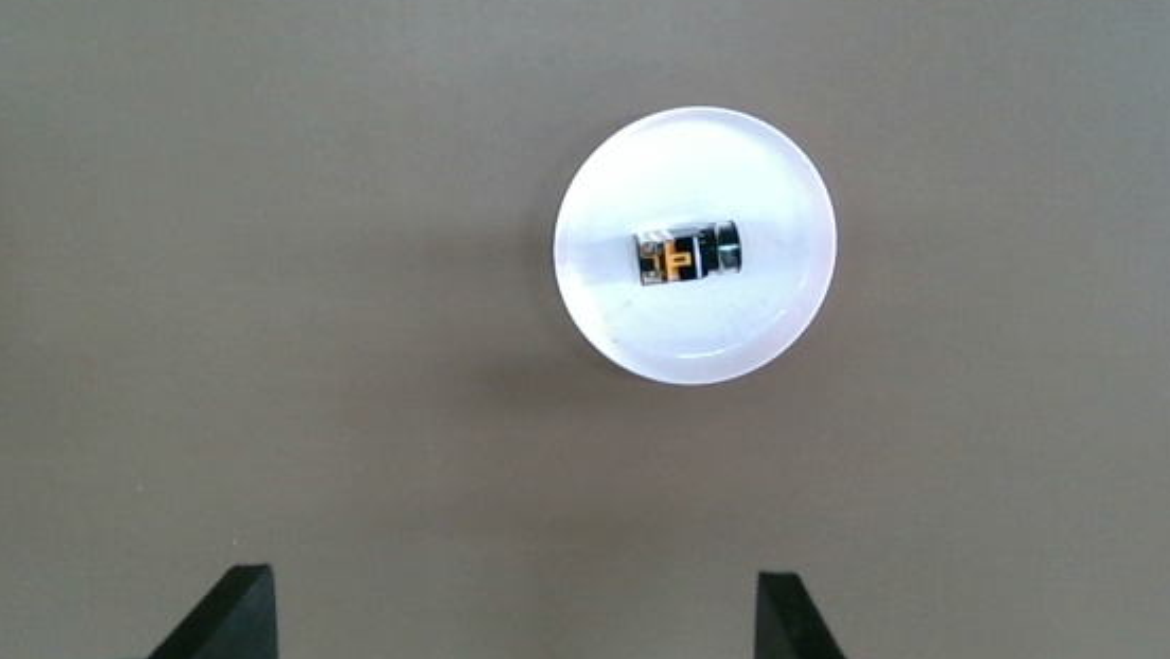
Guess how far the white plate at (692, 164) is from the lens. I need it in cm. Estimated at 54.2 centimeters.
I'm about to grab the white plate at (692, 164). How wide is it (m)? 0.184 meters wide.
